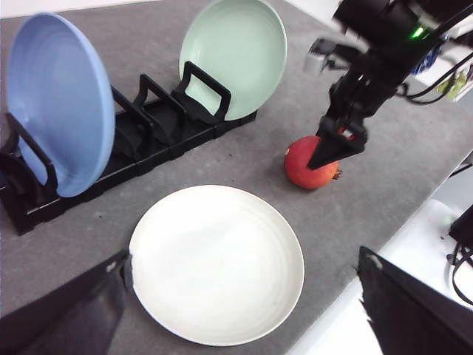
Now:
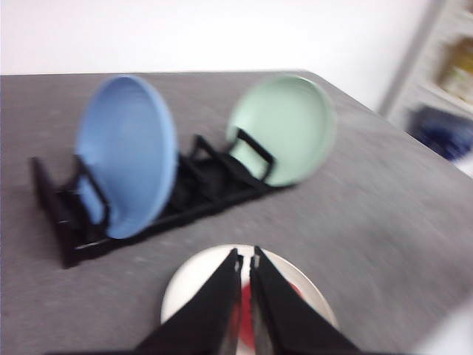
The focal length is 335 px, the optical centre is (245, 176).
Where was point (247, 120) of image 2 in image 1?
[196, 52]
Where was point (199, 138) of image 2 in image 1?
[143, 78]
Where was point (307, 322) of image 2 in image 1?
on the gripper
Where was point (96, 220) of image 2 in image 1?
[43, 181]
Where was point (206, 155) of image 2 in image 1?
[154, 96]
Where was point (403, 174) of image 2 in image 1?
hidden
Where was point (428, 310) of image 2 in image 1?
[389, 220]
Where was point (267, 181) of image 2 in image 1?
[224, 116]
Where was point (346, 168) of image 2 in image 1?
[306, 93]
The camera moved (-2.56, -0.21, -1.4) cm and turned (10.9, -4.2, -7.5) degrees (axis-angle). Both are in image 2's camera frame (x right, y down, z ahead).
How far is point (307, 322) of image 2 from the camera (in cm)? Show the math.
In image 1: it moves with the camera, so can't triangulate
Depth by eye ≈ 7.7 cm
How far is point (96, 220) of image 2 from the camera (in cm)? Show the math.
In image 1: (43, 181)
Lens distortion: small
Without the rotation = (43, 181) rotated by (-10.9, 4.2, 7.5) degrees = (70, 220)
Shift in x = 70 − 96 = -26 px
Pixels from centre = 70 − 245 = -175 px
Depth = (focal length × move right − pixels from centre × move ahead) ÷ shift = (335 × (-2.56) − (-175) × (-1.4)) ÷ (-26) = (-857.6 − 245) ÷ (-26) = -1102.6 ÷ (-26) = 42.4 cm
